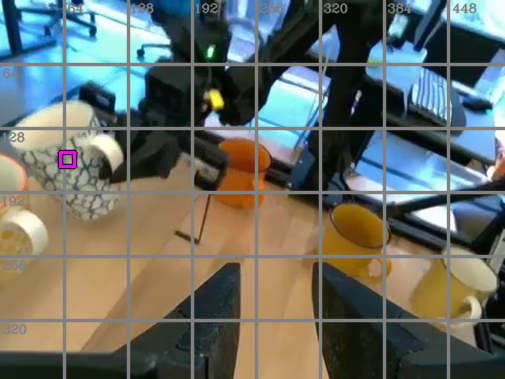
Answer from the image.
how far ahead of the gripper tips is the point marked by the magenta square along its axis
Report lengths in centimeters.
25.0
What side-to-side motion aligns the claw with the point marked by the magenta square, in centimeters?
left: 17.5
